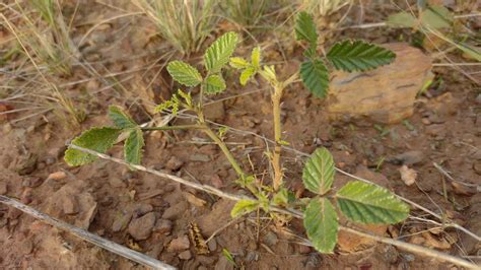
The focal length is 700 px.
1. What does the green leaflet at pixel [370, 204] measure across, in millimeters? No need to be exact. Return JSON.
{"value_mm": 21}
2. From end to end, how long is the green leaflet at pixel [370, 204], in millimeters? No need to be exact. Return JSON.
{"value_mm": 41}
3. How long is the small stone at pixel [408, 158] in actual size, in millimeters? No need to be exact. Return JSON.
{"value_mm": 26}
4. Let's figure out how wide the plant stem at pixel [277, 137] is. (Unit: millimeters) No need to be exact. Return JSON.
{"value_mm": 4}
